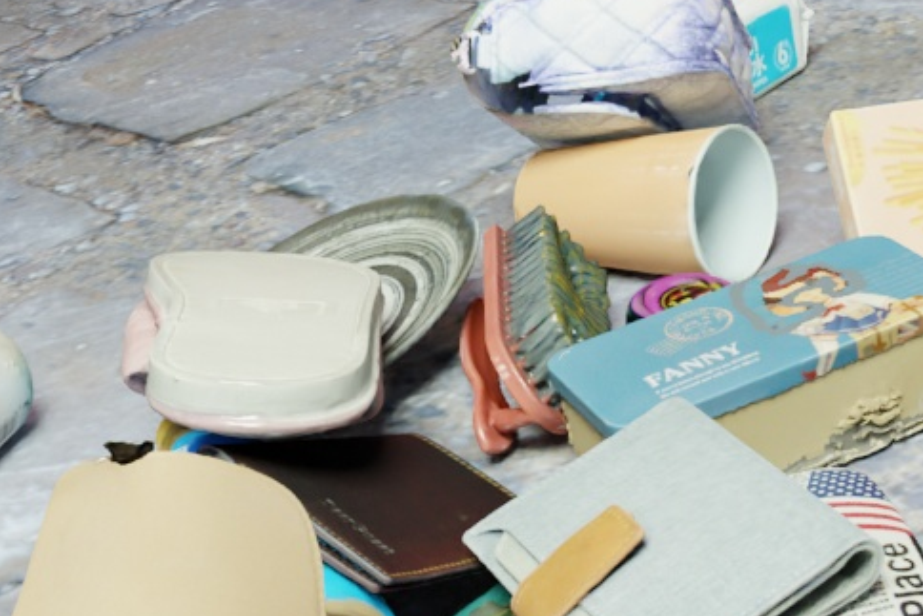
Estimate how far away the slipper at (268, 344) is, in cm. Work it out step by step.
Edges: (123, 344), (381, 344)
Real span parallel to the image plane: about 10.9 cm
Apparent span = 381 - 123 = 258 px
Focal length: about 1750 px
Distance = focal length * real span / apparent span = 1750 * 10.9 / 258 = 73.9 cm
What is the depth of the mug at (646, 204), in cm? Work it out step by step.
Edges: (512, 204), (777, 204)
Real span parallel to the image plane: about 13.6 cm
Apparent span = 777 - 512 = 265 px
Distance = focal length * real span / apparent span = 1750 * 13.6 / 265 = 89.8 cm
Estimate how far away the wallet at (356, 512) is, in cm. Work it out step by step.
Edges: (199, 451), (513, 496)
Real span parallel to the image plane: about 12.1 cm
Apparent span = sqrt((513 - 199)^2 + (496 - 451)^2) = 317 px
Distance = focal length * real span / apparent span = 1750 * 12.1 / 317 = 66.8 cm
